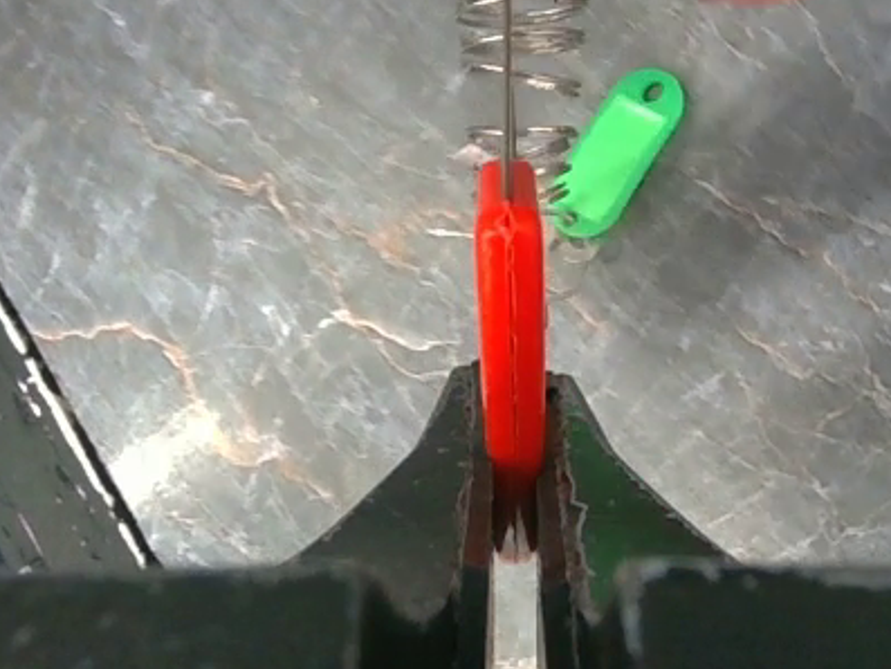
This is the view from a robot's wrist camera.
**To bring the camera into contact with one of the green tag at column 625, row 138 or the red-headed key at column 512, row 313, which needs less travel?
a) the red-headed key
b) the green tag**
a)

**To make the red-headed key at column 512, row 313 as far from the camera as the green tag at column 625, row 138, which way would the red-headed key at column 512, row 313 need to move, away from the camera or toward the camera?
a) away from the camera
b) toward the camera**
a)

